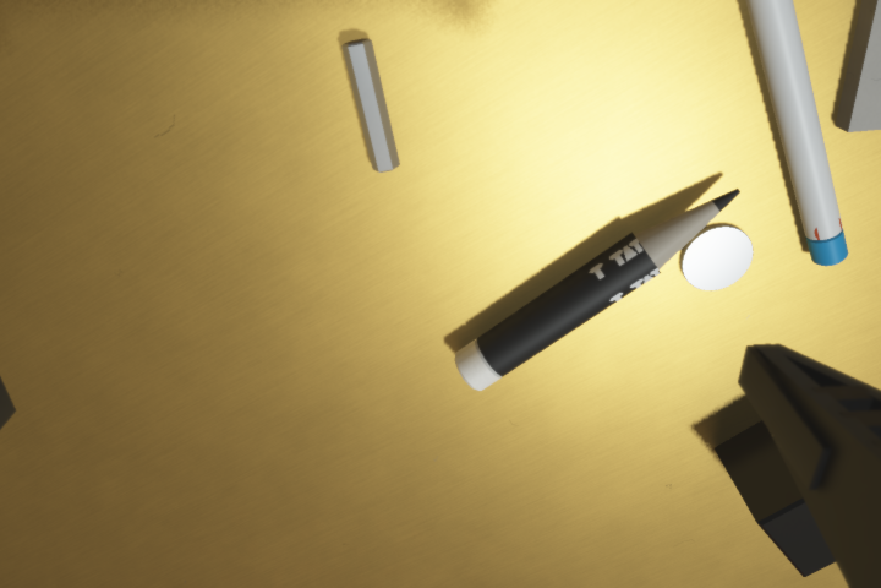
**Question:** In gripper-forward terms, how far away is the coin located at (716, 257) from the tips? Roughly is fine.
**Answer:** 4 inches.

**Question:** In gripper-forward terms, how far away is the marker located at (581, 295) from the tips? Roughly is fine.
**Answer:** 3 inches.

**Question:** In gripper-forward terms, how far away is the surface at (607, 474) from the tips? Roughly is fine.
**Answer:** 4 inches.

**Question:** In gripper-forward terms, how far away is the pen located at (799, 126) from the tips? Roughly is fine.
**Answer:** 4 inches.

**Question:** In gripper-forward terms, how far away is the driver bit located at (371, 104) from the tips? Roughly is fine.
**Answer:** 4 inches.

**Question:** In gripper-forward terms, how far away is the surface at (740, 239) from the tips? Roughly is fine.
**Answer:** 4 inches.

